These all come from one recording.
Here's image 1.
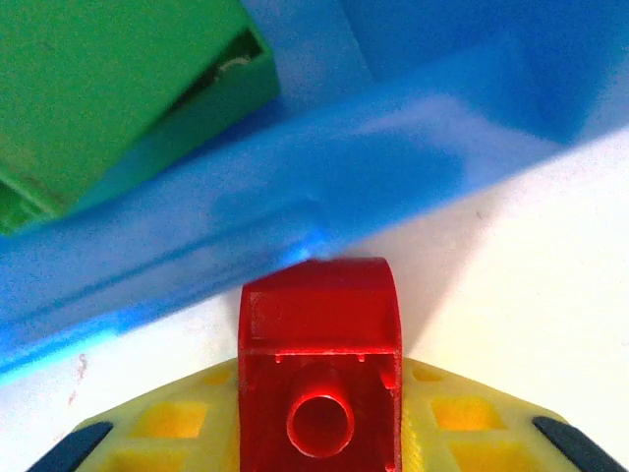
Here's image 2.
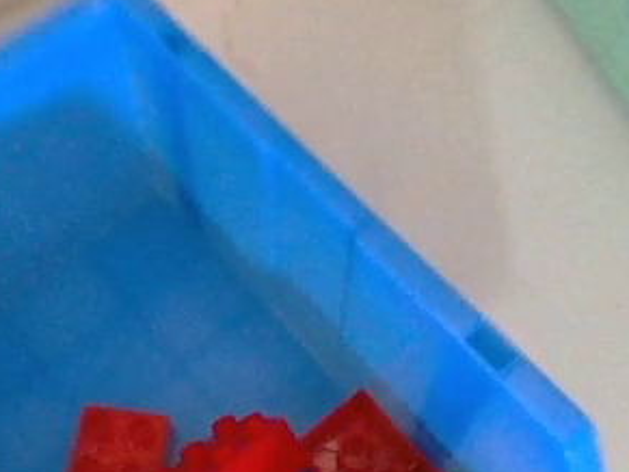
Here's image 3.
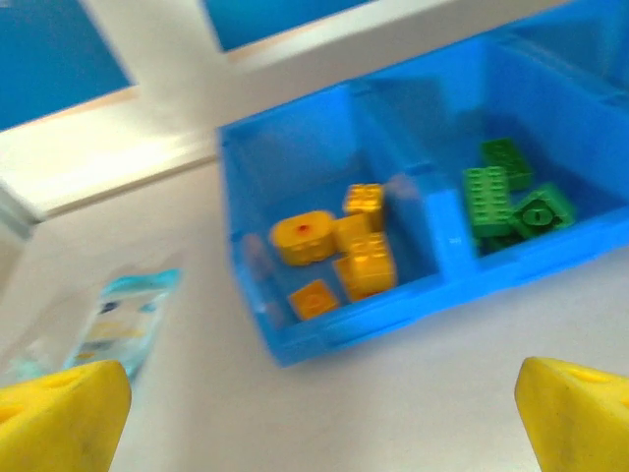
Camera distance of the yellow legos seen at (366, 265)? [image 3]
About 12.6 in.
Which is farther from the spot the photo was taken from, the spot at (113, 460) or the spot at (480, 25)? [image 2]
The spot at (480, 25).
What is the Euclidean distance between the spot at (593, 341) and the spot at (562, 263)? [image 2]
About 1.4 in.
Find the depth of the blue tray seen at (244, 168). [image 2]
About 10.7 in.
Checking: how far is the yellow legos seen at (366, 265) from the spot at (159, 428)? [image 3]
About 8.7 in.
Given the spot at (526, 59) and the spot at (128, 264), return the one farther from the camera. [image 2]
The spot at (526, 59).
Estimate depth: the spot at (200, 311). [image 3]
About 15.5 in.
